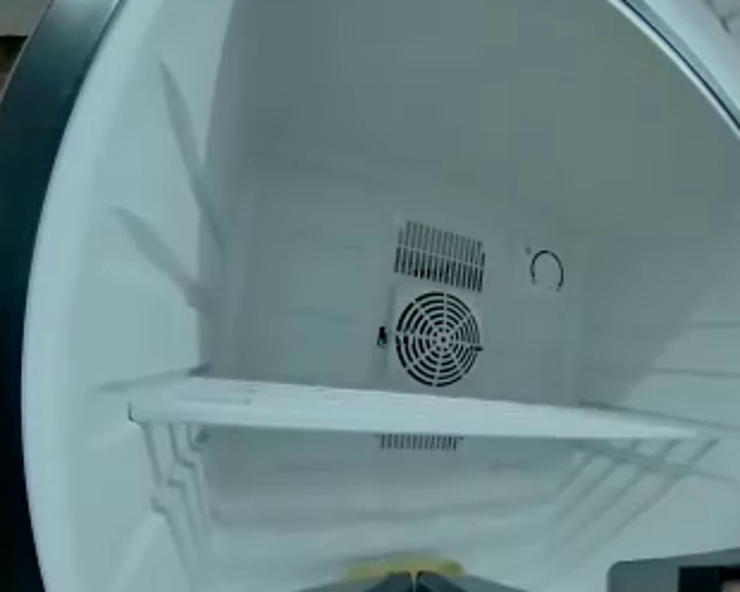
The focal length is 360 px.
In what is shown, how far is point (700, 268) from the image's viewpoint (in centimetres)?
24.3

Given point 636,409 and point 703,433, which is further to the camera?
point 636,409

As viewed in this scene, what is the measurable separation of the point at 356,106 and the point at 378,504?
31.3 cm

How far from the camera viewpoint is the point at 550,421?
141 millimetres

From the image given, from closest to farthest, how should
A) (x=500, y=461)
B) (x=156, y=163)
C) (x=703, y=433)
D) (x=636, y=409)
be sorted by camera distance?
(x=156, y=163)
(x=703, y=433)
(x=636, y=409)
(x=500, y=461)

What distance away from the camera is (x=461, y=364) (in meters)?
0.31

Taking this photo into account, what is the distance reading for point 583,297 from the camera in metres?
0.36

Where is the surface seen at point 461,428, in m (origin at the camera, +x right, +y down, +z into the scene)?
(0.034, 0.049, 0.125)

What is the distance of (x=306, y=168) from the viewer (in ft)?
0.99

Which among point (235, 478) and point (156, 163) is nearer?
point (156, 163)

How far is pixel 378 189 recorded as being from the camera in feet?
1.04

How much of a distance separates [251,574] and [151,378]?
23.8 cm

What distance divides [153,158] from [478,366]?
29.5cm

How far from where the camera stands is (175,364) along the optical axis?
143 millimetres

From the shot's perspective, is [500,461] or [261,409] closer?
[261,409]

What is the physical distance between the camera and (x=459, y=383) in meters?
0.31

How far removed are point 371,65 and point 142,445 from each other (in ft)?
0.71

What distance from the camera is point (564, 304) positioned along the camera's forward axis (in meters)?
0.36

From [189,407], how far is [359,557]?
0.865 feet

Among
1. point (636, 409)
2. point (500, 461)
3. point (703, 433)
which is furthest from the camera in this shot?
point (500, 461)

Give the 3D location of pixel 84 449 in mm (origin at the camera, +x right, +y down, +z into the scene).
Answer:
(-65, 30, 65)

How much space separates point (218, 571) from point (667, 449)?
0.40 m

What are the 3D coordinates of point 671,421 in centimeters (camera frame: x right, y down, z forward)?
(25.8, 9.4, 23.4)
